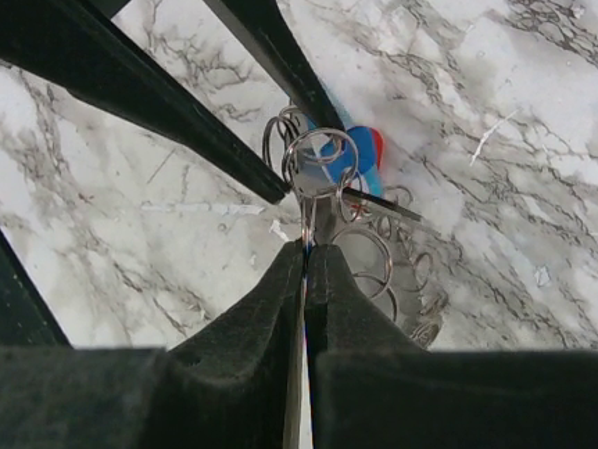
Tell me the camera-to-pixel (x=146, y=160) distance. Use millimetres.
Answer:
~387 mm.
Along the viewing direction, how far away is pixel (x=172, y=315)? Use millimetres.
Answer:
~376 mm.
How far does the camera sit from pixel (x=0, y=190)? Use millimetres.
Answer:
~438 mm.
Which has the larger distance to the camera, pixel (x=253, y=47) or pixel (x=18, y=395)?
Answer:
Pixel (x=253, y=47).
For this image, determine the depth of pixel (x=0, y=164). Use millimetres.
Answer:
~439 mm.
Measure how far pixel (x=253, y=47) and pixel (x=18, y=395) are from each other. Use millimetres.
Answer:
~123 mm.
